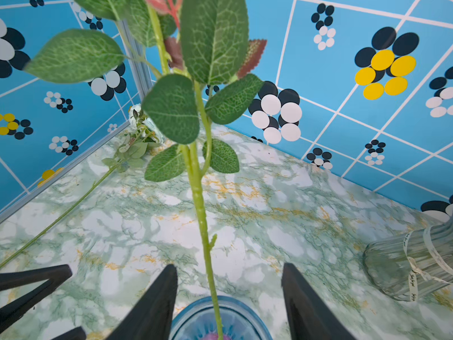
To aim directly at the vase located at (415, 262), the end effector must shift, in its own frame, down.
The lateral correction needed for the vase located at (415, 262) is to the right.
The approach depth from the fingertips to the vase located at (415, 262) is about 15 centimeters.
